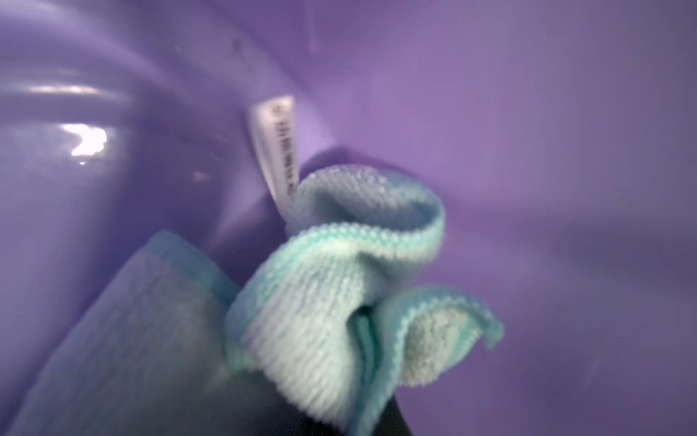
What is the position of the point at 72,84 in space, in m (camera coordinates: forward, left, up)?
(0.056, 0.064, 0.027)

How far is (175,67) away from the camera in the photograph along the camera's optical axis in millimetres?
66

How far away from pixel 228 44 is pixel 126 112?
1.25 inches

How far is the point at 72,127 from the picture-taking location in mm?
60

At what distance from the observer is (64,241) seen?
0.066m

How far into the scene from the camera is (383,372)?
0.199 feet

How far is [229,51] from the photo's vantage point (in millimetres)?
68

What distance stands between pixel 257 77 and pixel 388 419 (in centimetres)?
9.3

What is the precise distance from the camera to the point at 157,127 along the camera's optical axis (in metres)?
0.069

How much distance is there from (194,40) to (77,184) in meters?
0.047

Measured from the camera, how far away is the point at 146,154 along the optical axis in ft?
0.231

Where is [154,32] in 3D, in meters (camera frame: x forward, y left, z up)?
(0.060, 0.048, 0.042)

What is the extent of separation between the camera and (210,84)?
70 millimetres
